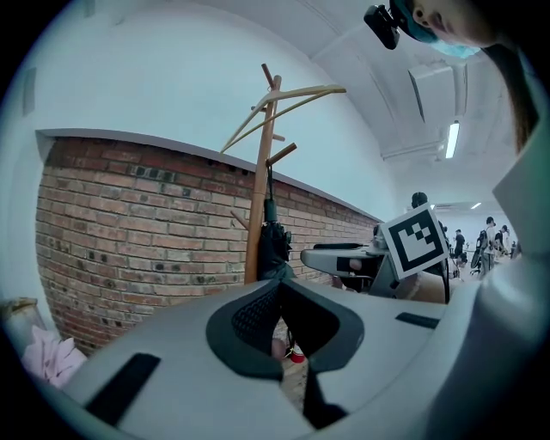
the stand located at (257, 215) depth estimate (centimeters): 31.0
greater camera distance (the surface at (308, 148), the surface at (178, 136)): surface at (308, 148)
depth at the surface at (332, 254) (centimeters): 17.0
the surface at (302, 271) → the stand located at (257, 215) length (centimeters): 75.6
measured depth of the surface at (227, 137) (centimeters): 48.3
